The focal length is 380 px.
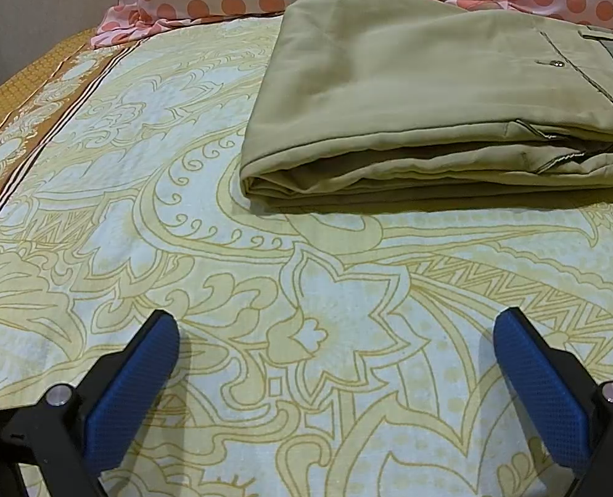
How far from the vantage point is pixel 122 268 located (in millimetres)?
133

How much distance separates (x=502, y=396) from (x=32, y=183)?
245 millimetres

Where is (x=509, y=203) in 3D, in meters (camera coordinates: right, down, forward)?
(0.086, -0.018, 0.144)

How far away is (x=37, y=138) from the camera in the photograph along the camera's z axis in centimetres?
21.8

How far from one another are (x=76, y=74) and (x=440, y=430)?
1.332ft

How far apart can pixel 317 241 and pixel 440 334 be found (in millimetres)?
55

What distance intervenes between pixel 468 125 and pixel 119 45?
15.65 inches

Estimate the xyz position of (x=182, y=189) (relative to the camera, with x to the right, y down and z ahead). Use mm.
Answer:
(-55, -25, 160)

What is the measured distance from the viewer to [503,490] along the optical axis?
3.01 inches

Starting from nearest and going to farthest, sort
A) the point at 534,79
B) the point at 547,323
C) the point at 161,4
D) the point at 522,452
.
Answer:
the point at 522,452, the point at 547,323, the point at 534,79, the point at 161,4

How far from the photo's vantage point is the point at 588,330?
10.2 centimetres

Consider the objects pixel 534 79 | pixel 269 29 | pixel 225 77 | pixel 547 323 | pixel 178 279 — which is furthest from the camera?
pixel 269 29

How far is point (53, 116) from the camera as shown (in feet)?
0.790

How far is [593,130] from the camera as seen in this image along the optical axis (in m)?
0.127

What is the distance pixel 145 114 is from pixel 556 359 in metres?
0.245

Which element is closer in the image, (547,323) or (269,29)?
(547,323)

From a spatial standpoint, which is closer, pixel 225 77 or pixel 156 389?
pixel 156 389

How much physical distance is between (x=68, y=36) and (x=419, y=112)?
0.652 m

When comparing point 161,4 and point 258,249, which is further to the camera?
point 161,4

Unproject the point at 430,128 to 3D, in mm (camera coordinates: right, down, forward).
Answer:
(45, -44, 128)

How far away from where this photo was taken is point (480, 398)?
9.5 cm

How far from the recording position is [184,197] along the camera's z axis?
0.513ft

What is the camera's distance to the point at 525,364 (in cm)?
8.3
